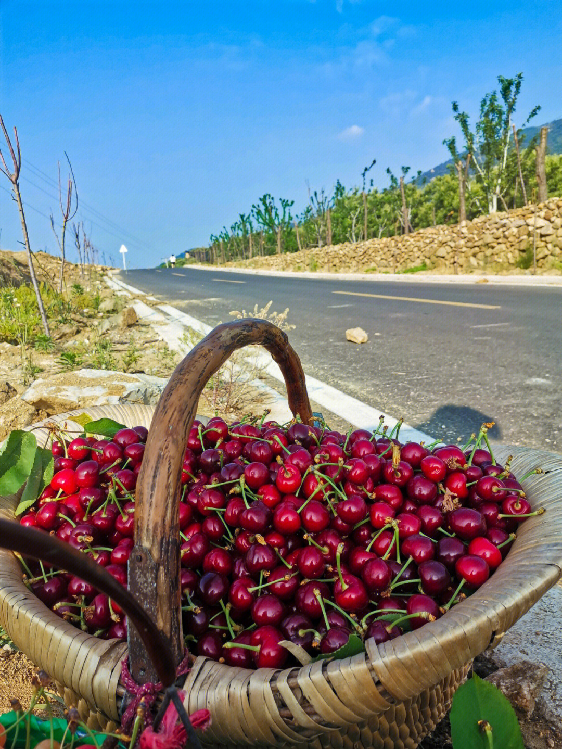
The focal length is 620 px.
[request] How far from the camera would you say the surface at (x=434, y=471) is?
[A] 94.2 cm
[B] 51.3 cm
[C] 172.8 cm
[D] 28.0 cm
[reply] A
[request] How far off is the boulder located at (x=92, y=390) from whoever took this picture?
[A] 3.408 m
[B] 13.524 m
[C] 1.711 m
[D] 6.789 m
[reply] C
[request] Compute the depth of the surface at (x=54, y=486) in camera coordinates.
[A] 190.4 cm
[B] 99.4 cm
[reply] B
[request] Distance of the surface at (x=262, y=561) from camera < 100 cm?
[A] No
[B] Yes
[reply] B
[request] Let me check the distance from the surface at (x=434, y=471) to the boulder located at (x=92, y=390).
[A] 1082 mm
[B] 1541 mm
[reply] A
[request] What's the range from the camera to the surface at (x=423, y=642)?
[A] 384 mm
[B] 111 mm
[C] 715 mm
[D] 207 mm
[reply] C
